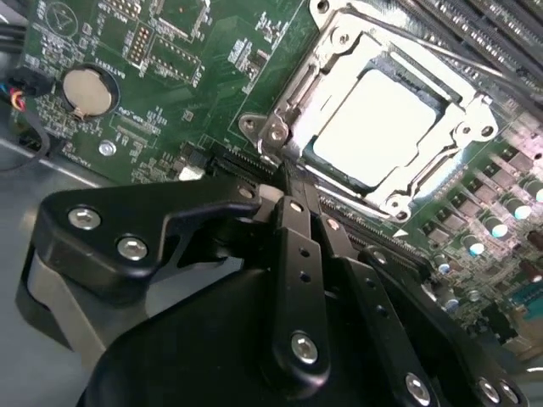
camera depth of the spot at (467, 177) = 0.167 m
depth reading for the spot at (413, 39) = 0.131 m
more distant: the spot at (383, 376) or the spot at (405, 147) = The spot at (405, 147)
the spot at (26, 51) distance from viewpoint = 0.139 m
viewer distance to the spot at (288, 64) = 0.140 m
the spot at (277, 43) observed depth = 0.135 m
